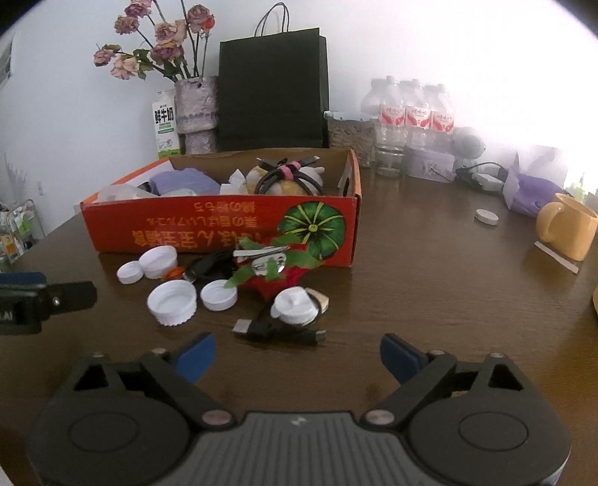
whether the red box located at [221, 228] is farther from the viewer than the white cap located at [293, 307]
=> yes
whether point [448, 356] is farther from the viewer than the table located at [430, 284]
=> no
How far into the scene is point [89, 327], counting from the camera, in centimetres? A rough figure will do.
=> 20 centimetres
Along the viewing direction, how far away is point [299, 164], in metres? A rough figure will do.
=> 0.32 metres
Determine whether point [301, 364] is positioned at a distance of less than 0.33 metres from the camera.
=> yes
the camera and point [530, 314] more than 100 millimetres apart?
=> yes
